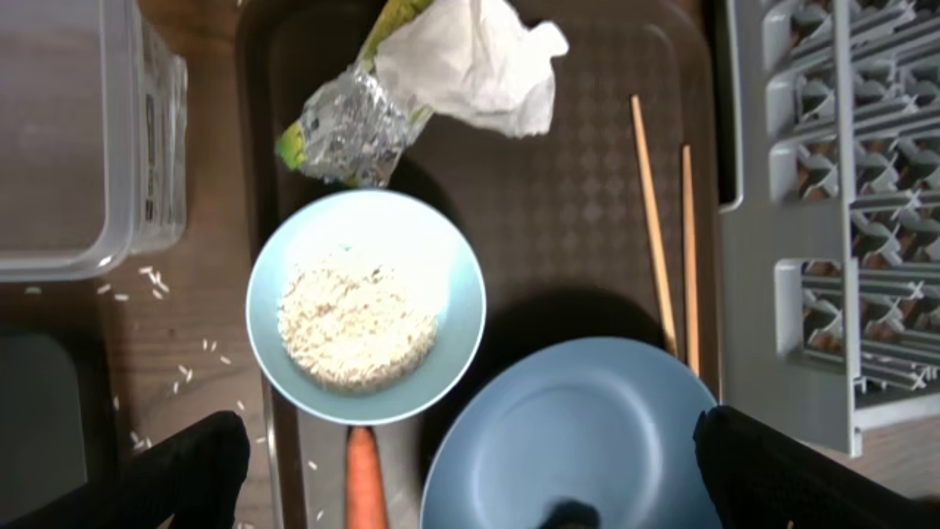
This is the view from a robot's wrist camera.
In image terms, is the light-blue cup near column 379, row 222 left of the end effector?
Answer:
yes
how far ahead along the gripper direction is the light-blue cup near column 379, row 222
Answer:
Still 0.174m.
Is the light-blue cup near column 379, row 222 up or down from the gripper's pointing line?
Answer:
Move down.
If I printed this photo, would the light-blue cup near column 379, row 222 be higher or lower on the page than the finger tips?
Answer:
In the photo, the light-blue cup near column 379, row 222 appears higher than the finger tips.
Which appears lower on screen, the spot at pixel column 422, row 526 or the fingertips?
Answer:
The spot at pixel column 422, row 526 is lower in the image.
